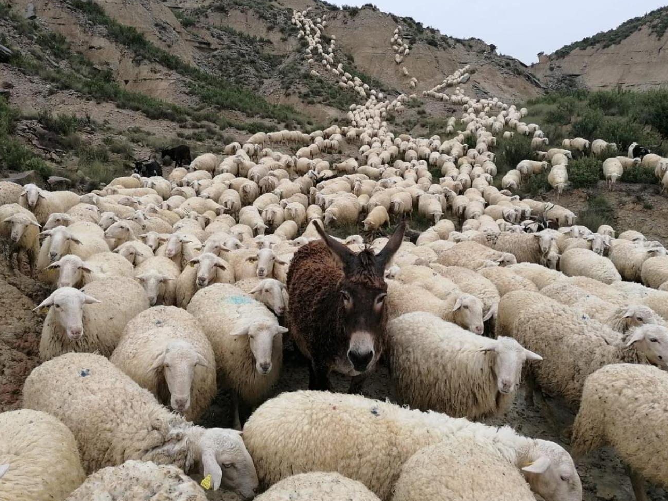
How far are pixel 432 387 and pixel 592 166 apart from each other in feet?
45.7

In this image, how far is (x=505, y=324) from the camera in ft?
19.7

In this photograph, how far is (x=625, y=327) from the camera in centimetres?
511

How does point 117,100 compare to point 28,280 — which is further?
point 117,100

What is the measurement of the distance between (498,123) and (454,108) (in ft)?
33.9

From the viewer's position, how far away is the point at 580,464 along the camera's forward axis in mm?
4309

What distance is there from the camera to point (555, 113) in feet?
71.2

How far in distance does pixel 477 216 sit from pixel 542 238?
3.91m

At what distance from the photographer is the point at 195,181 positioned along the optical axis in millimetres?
14793

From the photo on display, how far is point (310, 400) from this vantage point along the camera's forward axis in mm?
3485

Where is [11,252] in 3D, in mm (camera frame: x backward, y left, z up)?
(-6767, 5150, -13)

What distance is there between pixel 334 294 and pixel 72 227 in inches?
222

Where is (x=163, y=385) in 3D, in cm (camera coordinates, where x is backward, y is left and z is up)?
(-413, 164, -129)

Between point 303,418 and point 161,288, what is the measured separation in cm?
404

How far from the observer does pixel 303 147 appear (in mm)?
22369

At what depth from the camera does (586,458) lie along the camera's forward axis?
173 inches

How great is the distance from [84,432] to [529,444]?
3.30 m

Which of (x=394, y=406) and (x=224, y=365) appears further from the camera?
(x=224, y=365)

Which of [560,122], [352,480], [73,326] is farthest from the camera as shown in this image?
[560,122]

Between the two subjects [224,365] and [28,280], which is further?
[28,280]

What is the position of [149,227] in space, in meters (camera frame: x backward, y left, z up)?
(-9.58, 4.19, 0.54)

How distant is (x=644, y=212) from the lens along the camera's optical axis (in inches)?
505

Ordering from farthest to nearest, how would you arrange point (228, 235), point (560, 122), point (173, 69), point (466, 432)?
point (173, 69)
point (560, 122)
point (228, 235)
point (466, 432)
